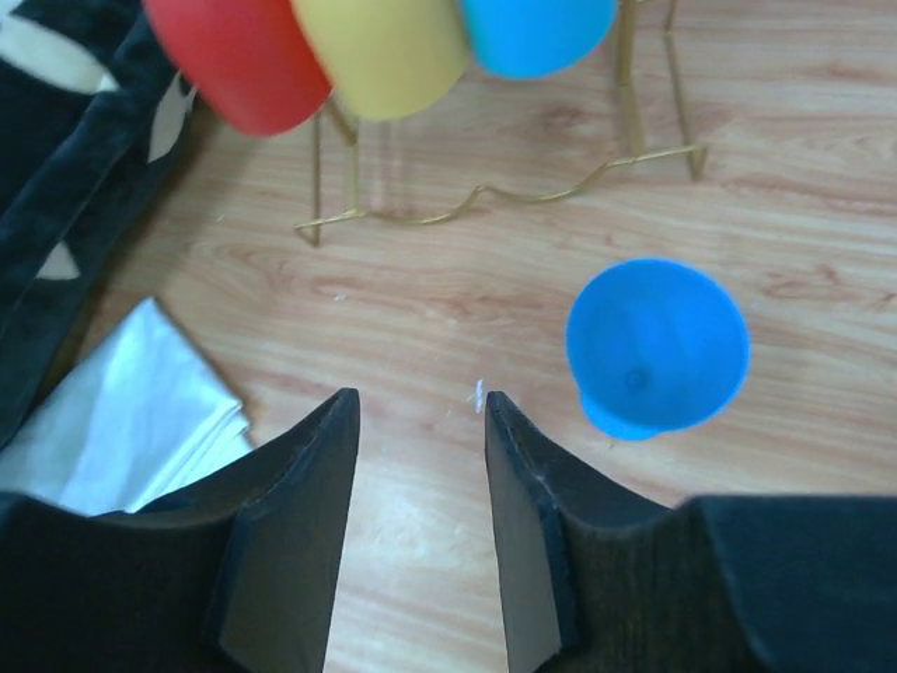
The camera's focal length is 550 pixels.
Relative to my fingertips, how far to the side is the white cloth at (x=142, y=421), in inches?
10.6 left

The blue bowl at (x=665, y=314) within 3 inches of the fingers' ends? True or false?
false

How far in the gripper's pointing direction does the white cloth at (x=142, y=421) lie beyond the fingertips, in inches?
6.9

